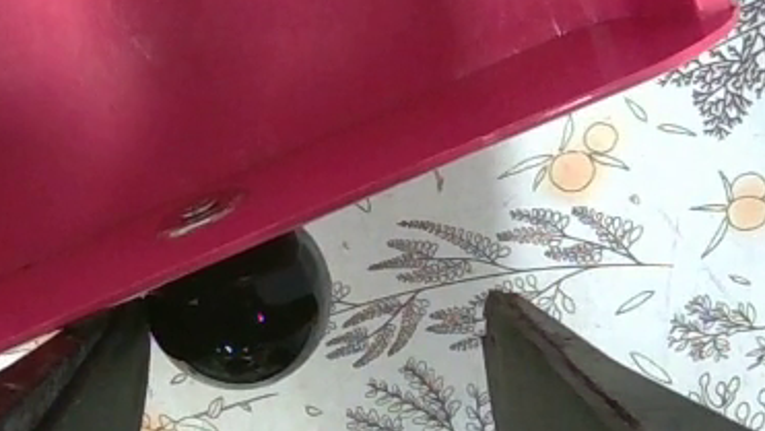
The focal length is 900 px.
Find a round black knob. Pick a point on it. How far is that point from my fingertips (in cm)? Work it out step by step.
Where the fingertips would meet: at (314, 316), depth ~ 14.9 cm
Round black knob: at (242, 314), depth ~ 14.2 cm
Forward = object depth - fingertip depth = 14.2 - 14.9 = -0.7 cm
Right of the fingertips ~ -1.2 cm
Down from the fingertips ~ -0.1 cm
Distance = sqrt(forward**2 + right**2 + down**2) = sqrt((-0.7)**2 + (-1.2)**2 + (-0.1)**2) = 1.4 cm
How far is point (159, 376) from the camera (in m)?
0.231
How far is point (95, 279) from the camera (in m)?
0.143
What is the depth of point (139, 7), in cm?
17.0
